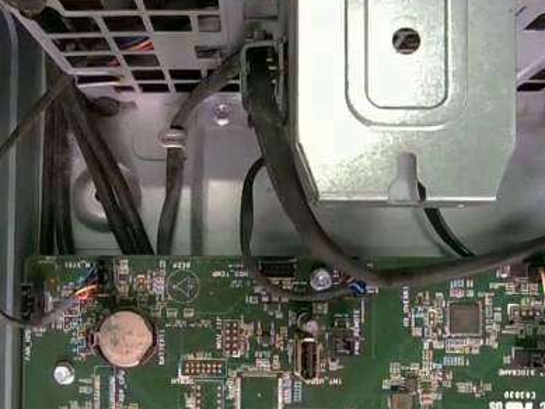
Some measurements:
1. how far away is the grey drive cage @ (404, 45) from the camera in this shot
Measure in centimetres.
13.1 cm
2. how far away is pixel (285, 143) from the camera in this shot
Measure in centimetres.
13.4 cm
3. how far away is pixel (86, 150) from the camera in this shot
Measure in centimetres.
21.2 cm
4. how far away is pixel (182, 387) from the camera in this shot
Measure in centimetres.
19.5 cm
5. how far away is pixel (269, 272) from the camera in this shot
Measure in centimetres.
19.8 cm
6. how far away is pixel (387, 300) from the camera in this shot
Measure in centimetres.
20.4 cm
